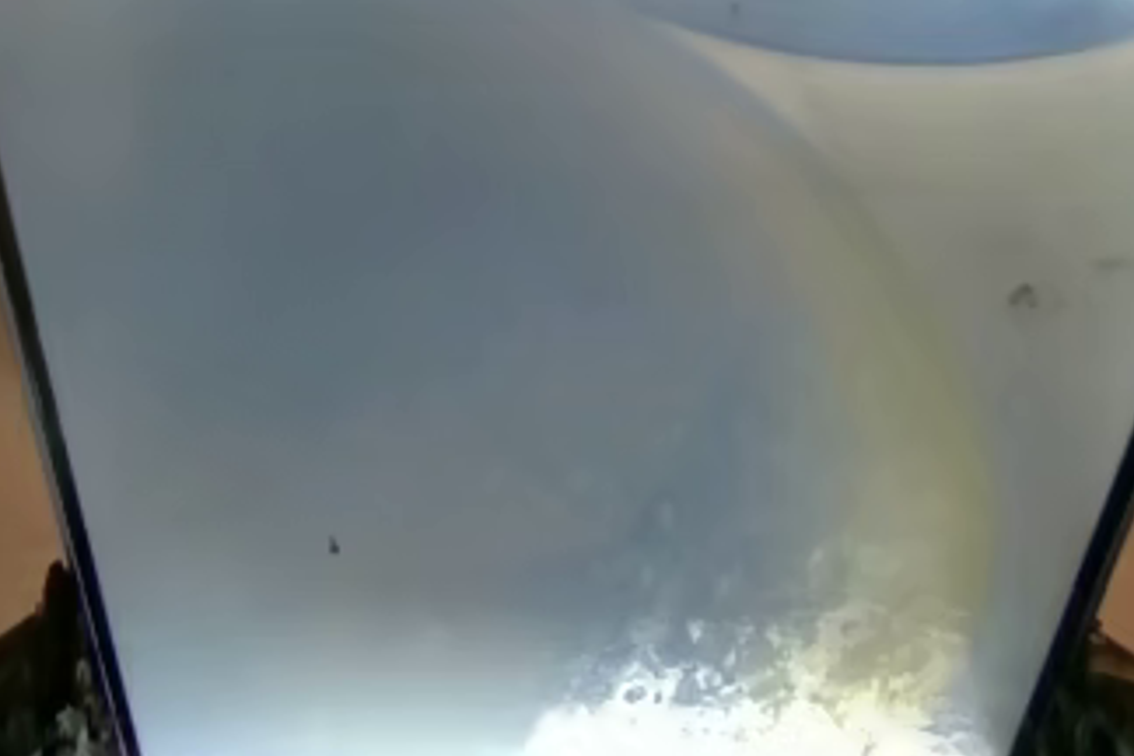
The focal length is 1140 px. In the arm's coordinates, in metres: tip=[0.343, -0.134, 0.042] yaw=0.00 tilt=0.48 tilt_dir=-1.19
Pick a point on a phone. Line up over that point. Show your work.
Phone: pixel (638, 26)
Going straight down, the gripper lands at: (572, 670)
Offset right in the picture ≈ 0.007 m
Offset up in the picture ≈ 0.051 m
Picture right, in the arm's axes = (cos(yaw), sin(yaw)) = (cos(0.00), sin(0.00)) = (1.000, 0.000)
Picture up, in the arm's axes = (-sin(yaw), cos(yaw)) = (0.000, 1.000)
Move = offset right × picture right + offset up × picture up = 0.007 × (1.000, 0.000) + 0.051 × (0.000, 1.000) = (0.007, 0.051) m
New position = tip + move = (0.343, -0.134) + (0.007, 0.051) = (0.350, -0.083) m
Distance to move = √(0.007² + 0.051²) = 0.051 m
Lined up to begin with (within 0.02 m)? 0.051 ≥ 0.02, so no
